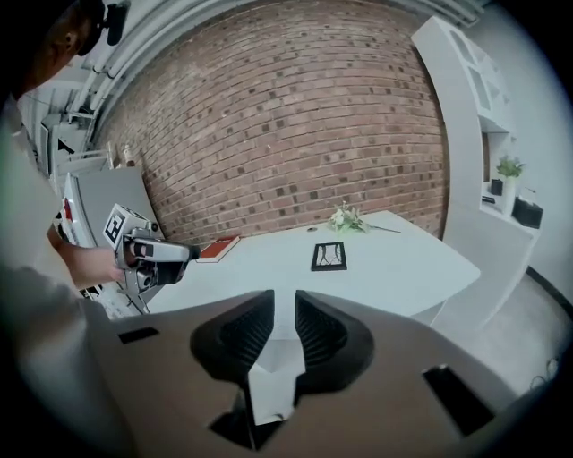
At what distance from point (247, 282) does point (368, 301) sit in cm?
38.5

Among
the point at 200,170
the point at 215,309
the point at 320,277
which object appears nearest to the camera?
the point at 215,309

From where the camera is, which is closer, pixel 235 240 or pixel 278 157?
pixel 278 157

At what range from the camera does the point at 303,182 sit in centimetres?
71.0

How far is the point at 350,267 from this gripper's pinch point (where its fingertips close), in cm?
36.6

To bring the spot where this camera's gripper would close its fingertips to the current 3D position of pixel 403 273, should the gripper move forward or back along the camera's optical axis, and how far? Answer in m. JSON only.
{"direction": "forward", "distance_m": 0.199}

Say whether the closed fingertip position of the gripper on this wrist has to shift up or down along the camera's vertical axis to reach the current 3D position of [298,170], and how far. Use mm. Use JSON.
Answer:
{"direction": "up", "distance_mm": 351}

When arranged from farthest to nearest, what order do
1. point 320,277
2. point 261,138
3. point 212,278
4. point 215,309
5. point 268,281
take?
point 261,138 → point 212,278 → point 268,281 → point 320,277 → point 215,309

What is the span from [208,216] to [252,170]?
0.437 meters

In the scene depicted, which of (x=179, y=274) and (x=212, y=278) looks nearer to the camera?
(x=179, y=274)

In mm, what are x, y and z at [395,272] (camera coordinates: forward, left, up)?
(319, -310, -133)

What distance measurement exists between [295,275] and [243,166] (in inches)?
24.79

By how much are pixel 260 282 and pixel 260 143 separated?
26.43 inches

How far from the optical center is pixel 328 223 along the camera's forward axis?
752 millimetres

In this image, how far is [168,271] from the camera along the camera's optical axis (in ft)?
0.664

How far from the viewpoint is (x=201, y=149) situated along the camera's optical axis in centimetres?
67.9

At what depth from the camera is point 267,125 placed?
2.017 feet

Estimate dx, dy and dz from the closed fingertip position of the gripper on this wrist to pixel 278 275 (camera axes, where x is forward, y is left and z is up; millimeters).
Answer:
(347, 22, -119)

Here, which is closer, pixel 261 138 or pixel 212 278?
pixel 212 278

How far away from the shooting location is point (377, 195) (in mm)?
692

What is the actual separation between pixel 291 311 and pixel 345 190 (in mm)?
648

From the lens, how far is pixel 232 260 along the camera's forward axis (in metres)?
0.623

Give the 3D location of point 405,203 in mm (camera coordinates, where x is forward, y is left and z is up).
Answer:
(685, -735, 143)

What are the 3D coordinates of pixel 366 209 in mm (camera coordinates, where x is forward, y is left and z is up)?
(728, -465, 97)

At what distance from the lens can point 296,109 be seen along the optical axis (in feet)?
1.876

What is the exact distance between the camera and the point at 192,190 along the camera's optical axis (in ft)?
2.560

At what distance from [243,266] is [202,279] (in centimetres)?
19.6
